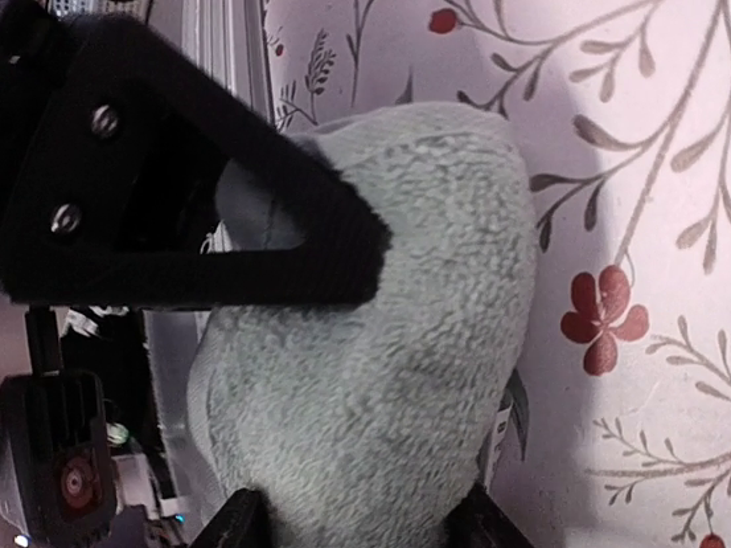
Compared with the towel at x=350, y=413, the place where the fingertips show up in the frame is lower.
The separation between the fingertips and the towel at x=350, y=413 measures 3.4 centimeters.
